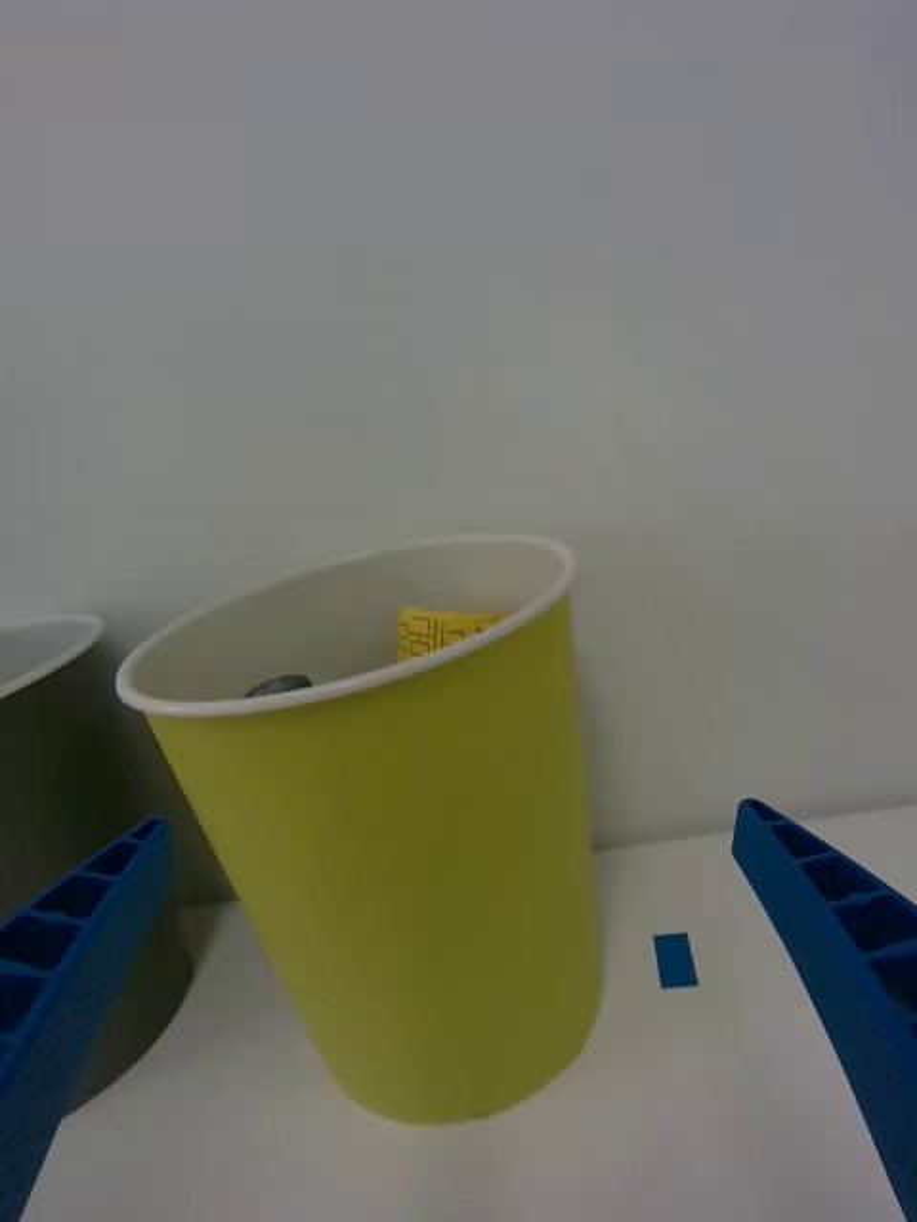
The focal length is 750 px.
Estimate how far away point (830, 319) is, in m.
0.40
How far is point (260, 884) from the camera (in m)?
0.30
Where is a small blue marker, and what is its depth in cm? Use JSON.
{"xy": [673, 957], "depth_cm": 40.2}
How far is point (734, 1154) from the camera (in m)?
0.30
